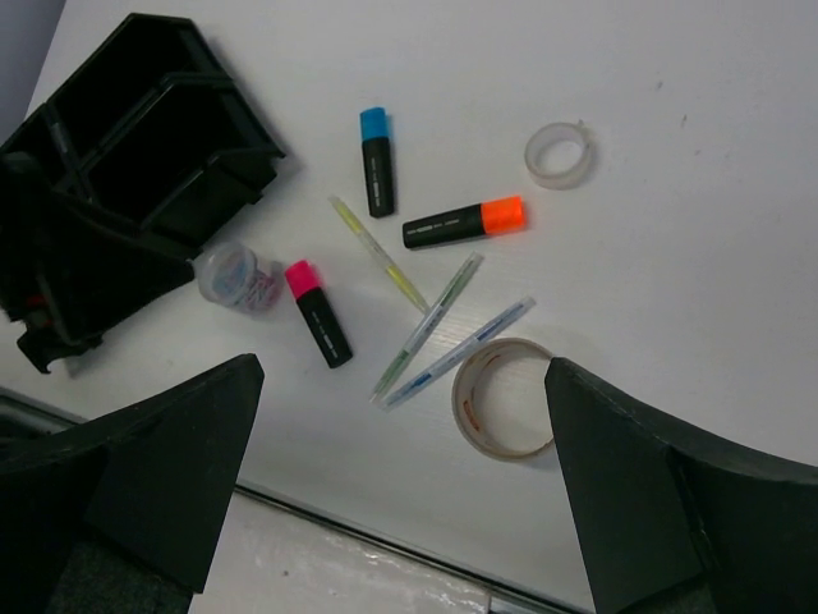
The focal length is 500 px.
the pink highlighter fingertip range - 13.0 in.
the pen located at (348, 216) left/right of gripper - Left.
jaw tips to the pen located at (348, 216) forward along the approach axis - 11.1 in.
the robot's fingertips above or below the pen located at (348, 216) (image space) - Below.
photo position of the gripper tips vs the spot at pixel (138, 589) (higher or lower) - Higher.
